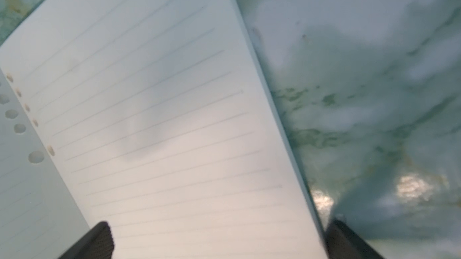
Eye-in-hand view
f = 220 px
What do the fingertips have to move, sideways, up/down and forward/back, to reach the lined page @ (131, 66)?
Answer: 4cm left, 6cm up and 4cm forward
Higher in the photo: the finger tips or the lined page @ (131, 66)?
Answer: the lined page @ (131, 66)
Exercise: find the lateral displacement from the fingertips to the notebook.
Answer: 5cm left
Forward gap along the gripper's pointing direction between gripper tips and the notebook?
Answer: 4cm
